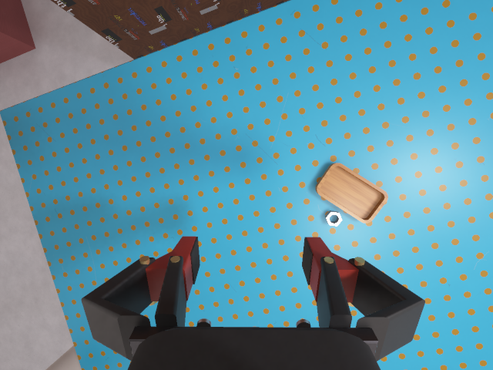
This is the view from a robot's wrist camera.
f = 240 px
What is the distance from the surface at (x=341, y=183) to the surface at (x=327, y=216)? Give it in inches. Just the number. 1.6
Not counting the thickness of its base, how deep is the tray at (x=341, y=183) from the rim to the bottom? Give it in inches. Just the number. 0.3
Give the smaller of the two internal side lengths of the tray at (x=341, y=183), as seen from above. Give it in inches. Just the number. 1.4
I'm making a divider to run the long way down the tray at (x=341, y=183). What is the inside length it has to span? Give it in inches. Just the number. 2.6
